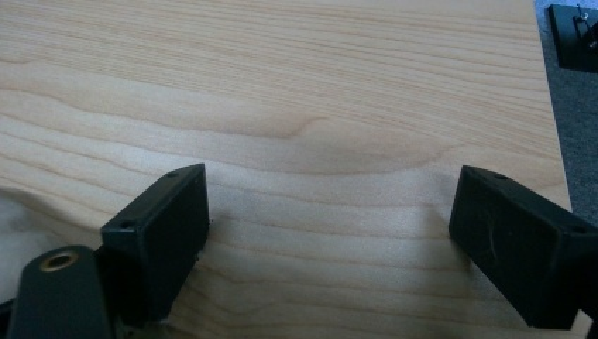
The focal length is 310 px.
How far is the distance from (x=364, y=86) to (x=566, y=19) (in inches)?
53.29

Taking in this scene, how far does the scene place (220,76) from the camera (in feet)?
0.44

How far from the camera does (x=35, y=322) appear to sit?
1.79 inches

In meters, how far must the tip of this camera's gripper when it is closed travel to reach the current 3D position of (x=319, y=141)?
0.02

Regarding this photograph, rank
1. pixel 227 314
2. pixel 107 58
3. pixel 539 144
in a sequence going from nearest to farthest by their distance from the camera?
1. pixel 227 314
2. pixel 539 144
3. pixel 107 58

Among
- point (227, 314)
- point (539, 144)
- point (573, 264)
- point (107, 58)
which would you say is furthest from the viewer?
point (107, 58)

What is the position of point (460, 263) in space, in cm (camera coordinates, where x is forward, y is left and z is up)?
(9.6, -5.1, -3.0)

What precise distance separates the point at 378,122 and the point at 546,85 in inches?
3.03

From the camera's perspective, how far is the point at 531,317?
6.4 centimetres

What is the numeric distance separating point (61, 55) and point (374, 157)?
14.8 cm

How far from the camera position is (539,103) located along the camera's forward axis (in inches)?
4.94

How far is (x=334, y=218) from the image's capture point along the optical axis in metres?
0.10

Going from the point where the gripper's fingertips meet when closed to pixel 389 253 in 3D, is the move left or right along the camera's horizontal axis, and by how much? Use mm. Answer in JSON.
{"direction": "right", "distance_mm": 20}

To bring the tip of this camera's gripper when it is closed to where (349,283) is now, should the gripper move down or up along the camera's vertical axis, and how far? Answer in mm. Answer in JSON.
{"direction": "down", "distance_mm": 28}

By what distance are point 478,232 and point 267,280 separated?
0.06 meters

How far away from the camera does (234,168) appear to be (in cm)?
11.2

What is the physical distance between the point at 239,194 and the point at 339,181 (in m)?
0.04

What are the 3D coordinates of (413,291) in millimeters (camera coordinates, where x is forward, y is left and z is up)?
(92, -35, -37)

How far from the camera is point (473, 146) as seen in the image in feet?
0.38

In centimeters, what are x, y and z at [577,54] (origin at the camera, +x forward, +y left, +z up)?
(96.7, -88.4, 36.3)

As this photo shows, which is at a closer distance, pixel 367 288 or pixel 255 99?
pixel 367 288

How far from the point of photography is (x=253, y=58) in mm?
138

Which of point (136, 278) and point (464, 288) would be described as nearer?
point (136, 278)

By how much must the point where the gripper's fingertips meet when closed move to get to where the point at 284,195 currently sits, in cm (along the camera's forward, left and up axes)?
(-0.5, 1.4, -0.3)

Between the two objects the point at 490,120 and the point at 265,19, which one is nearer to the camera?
the point at 490,120

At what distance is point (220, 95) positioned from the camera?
128mm

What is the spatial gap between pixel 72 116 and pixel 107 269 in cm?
9.2
